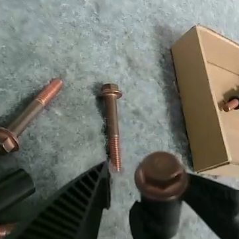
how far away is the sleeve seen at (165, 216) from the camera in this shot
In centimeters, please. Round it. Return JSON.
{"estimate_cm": 12}
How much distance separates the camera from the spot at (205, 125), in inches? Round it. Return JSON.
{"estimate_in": 11}
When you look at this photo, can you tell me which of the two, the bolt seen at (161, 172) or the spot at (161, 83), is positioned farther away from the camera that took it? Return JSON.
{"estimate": "spot at (161, 83)"}
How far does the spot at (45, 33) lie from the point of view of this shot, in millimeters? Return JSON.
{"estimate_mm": 242}
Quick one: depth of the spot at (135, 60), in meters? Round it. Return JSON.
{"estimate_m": 0.29}
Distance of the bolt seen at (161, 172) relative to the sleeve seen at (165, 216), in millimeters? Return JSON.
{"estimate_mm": 19}
